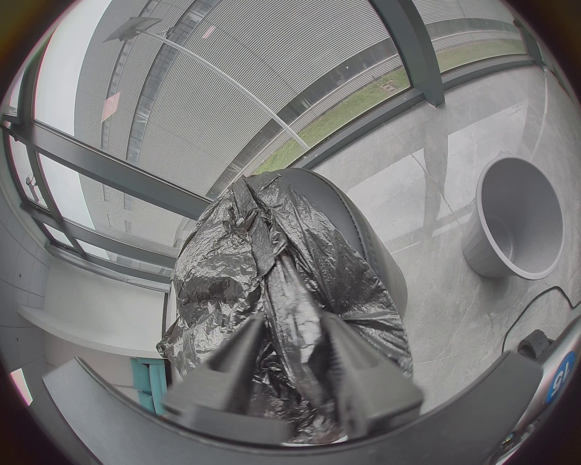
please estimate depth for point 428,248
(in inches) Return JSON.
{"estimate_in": 13.8}
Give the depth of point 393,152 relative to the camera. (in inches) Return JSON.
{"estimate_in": 18.5}
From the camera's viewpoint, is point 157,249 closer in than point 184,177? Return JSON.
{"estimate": false}
